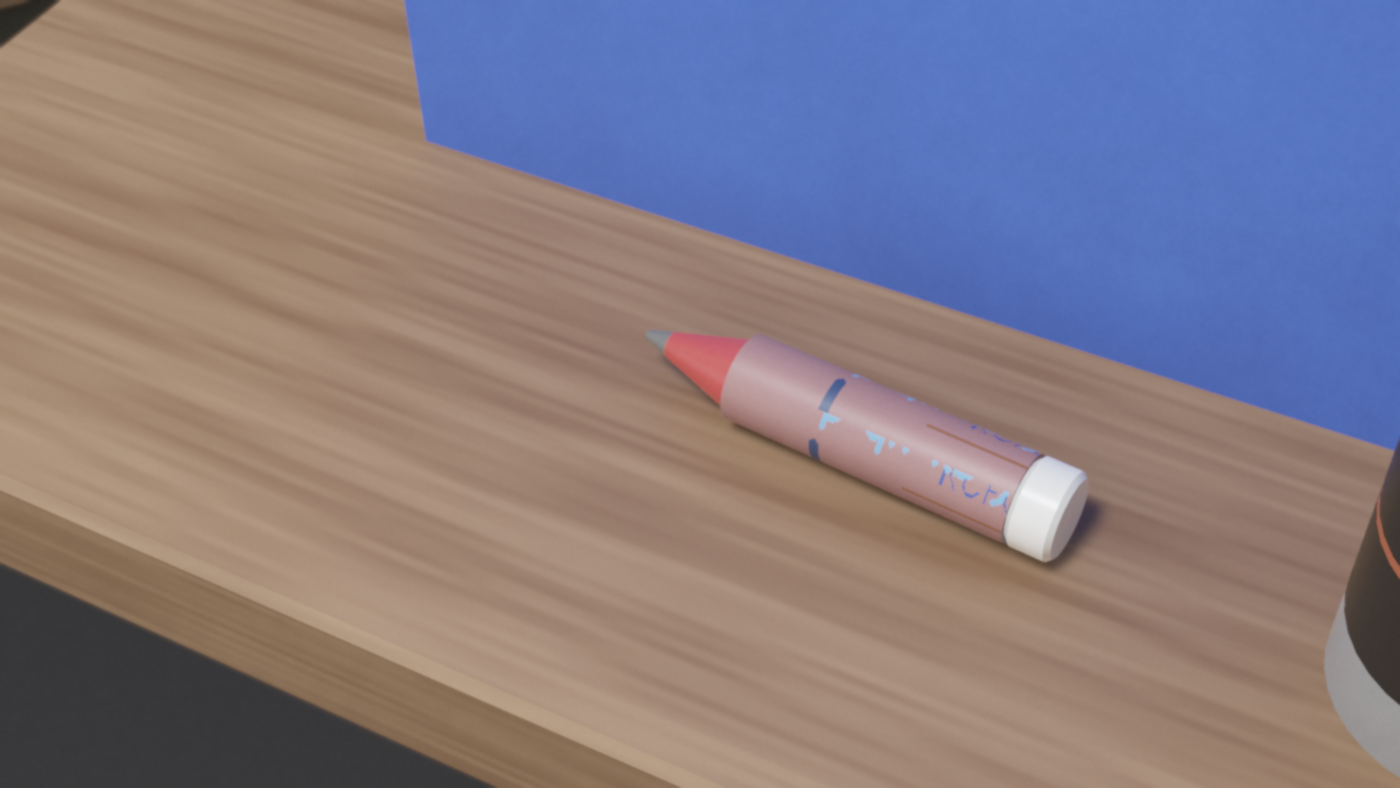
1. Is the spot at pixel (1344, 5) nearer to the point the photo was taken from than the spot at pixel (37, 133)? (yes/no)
Yes.
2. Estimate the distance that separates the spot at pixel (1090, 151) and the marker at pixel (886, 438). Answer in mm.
About 61 millimetres.
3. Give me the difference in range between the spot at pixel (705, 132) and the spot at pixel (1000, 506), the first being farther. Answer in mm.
By about 50 millimetres.
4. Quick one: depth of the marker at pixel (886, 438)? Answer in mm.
Maybe 329 millimetres.
